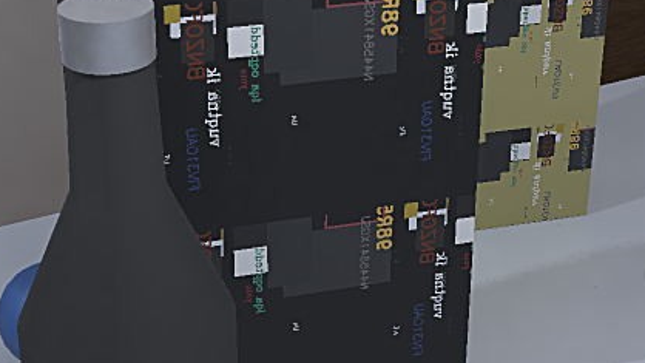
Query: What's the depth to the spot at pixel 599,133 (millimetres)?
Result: ~1022 mm.
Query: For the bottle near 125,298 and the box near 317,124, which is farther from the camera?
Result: The box.
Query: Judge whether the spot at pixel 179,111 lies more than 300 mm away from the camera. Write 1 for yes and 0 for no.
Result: 1
